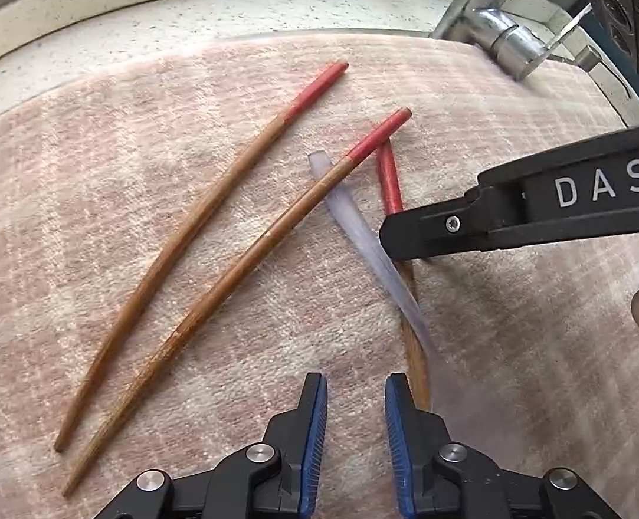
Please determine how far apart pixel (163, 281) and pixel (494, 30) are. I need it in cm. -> 27.8 centimeters
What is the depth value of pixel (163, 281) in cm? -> 12.3 centimeters
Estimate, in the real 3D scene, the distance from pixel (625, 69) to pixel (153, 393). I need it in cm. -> 66.2 centimeters
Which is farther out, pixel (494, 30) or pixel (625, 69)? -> Pixel (625, 69)
